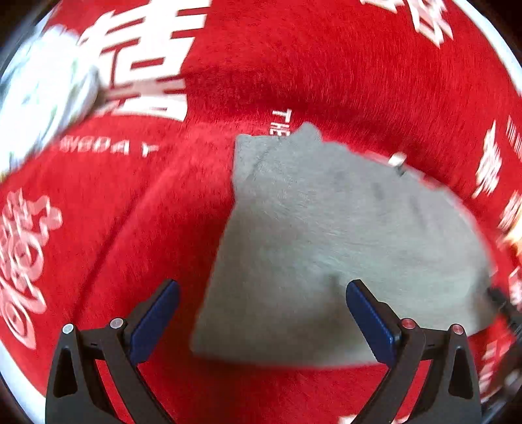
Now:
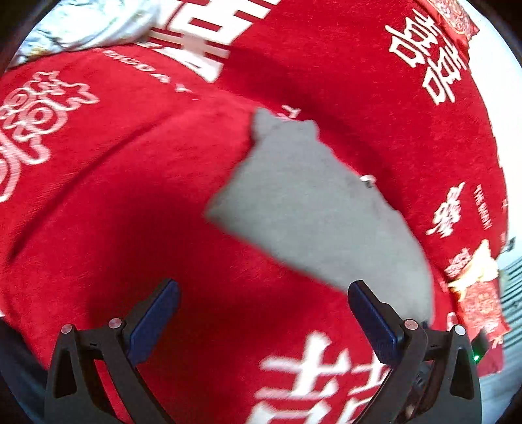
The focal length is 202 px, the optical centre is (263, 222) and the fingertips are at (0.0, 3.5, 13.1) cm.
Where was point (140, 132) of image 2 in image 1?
[117, 228]
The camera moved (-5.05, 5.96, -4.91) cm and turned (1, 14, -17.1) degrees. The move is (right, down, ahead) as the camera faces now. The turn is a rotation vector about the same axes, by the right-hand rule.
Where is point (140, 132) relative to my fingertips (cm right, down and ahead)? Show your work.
Same point in image 1: (117, 228)
Lens distortion: too large to triangulate
Depth by eye ≈ 16.7 cm
Right of the camera ≈ -12.9 cm
Down from the camera ≈ -9.5 cm
From the fingertips = (right, down, depth) − fingertips = (-12.9, -9.5, 16.7) − (0.0, 3.5, 13.1) = (-12.9, -13.0, 3.6) cm
Between the fingers? no
